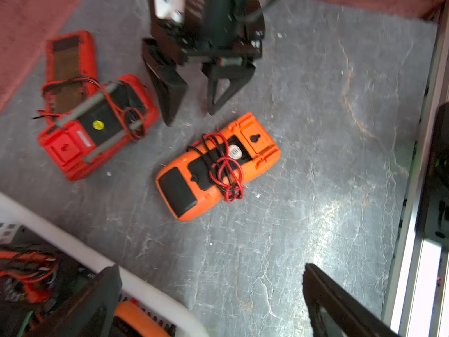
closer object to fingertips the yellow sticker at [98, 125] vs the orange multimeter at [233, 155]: The orange multimeter.
